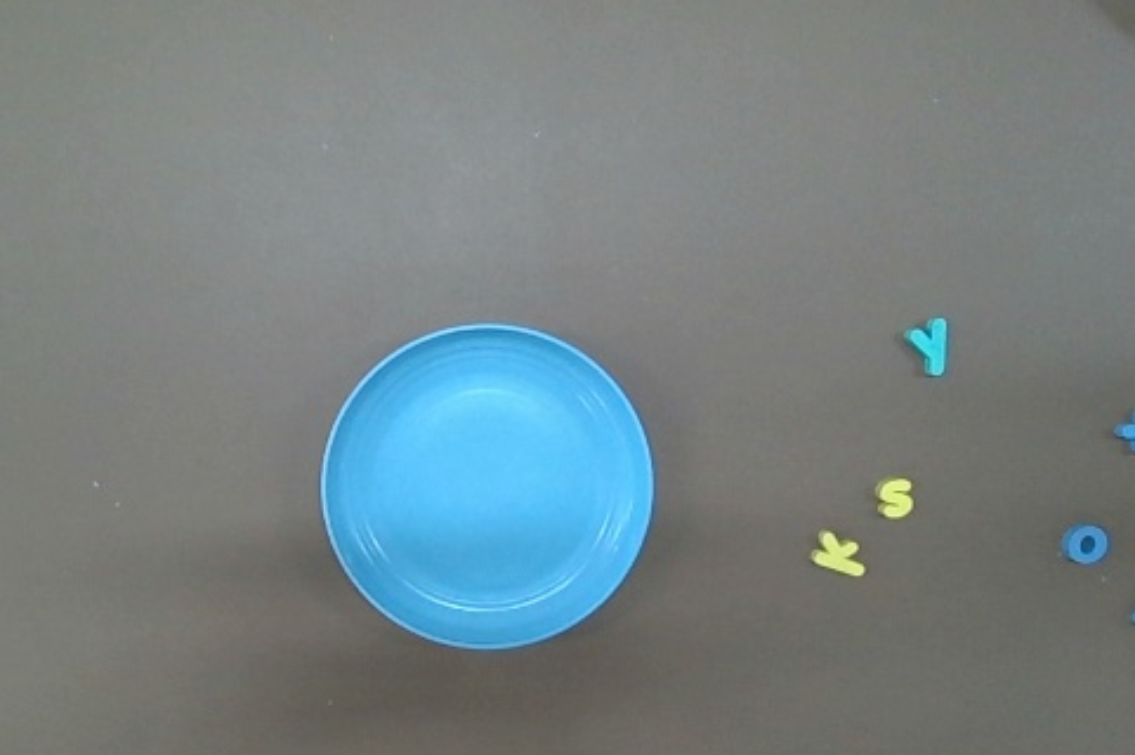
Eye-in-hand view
Can I get the width of the blue plate?
(A) 0.448 m
(B) 0.197 m
(C) 0.297 m
(B) 0.197 m
Estimate the distance from the camera to the blue plate.
(A) 0.080 m
(B) 0.154 m
(C) 0.565 m
(D) 0.295 m
(C) 0.565 m
